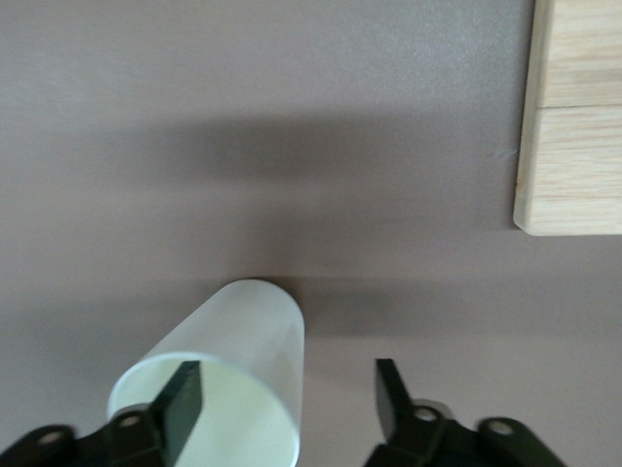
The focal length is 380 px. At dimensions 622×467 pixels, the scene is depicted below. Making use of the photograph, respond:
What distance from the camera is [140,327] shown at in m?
0.233

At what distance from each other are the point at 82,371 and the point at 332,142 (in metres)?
0.226

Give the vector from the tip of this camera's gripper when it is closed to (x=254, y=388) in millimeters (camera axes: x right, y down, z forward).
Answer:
(-17, 12, 12)

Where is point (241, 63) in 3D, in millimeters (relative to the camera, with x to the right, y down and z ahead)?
(-34, -80, 175)

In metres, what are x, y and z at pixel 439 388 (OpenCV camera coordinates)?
(0.075, 0.091, 0.221)

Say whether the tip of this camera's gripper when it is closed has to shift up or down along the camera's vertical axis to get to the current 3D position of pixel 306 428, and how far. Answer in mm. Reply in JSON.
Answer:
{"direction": "down", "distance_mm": 67}

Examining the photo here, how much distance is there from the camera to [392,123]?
175 millimetres

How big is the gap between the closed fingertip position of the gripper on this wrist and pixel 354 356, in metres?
0.068

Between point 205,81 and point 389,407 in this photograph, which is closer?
point 389,407

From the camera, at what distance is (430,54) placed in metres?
0.164

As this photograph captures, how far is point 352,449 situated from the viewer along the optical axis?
245 millimetres

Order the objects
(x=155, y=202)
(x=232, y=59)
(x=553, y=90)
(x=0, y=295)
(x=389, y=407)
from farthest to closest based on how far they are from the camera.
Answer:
(x=0, y=295)
(x=155, y=202)
(x=232, y=59)
(x=553, y=90)
(x=389, y=407)

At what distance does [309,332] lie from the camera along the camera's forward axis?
0.219 metres

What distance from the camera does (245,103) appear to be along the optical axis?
18.0cm

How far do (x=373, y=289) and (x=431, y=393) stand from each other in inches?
3.04

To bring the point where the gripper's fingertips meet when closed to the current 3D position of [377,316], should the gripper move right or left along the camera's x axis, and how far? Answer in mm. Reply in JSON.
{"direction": "right", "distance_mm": 47}

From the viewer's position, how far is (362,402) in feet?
0.758

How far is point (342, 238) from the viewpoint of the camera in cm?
19.7

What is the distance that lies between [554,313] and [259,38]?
0.664 ft

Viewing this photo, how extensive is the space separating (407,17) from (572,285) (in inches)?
6.05

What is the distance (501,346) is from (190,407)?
6.48 inches

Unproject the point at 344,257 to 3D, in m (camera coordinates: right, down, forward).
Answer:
(0.017, 0.012, 0.200)

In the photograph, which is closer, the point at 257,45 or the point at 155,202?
the point at 257,45

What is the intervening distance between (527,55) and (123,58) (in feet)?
0.604

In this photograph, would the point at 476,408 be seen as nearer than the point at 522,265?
No

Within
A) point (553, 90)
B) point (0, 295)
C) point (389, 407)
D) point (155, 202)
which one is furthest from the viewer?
point (0, 295)

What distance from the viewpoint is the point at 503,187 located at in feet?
0.584
